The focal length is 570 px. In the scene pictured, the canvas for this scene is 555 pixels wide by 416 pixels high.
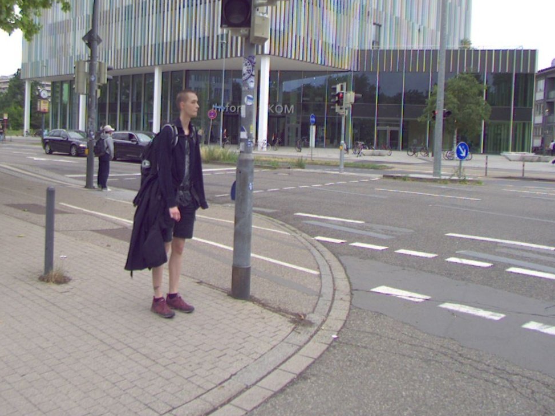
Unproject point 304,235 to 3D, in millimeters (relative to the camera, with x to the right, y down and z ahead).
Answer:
(388, 407, 9181)

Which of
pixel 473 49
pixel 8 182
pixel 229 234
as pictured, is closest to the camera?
pixel 229 234

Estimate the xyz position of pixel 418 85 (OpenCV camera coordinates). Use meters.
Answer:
(13.89, -11.96, 59.63)

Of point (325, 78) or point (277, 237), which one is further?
point (325, 78)

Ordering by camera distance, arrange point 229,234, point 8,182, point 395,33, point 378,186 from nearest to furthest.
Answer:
point 229,234 → point 8,182 → point 378,186 → point 395,33

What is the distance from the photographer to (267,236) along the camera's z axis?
8622 millimetres

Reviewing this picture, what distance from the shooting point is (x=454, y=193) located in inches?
635

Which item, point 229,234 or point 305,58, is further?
point 305,58

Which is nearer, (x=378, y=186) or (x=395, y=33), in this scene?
(x=378, y=186)

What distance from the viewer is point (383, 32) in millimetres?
63219

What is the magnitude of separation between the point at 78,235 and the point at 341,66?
53.3 m

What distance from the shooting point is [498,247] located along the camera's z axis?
873 centimetres

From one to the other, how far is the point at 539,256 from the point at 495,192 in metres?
9.10

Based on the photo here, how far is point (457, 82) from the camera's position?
39.9 m

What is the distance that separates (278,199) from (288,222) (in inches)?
136

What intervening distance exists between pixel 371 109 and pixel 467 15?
99.3 feet

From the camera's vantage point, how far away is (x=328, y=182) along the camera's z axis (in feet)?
61.6

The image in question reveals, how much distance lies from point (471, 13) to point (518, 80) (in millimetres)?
26964

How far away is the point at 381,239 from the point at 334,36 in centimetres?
4980

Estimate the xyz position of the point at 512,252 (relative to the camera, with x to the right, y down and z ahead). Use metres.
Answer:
(3.04, 0.53, 8.30)

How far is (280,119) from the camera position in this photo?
74912 mm

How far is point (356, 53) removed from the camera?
59.3 meters

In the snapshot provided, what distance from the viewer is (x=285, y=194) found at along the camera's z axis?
15056mm
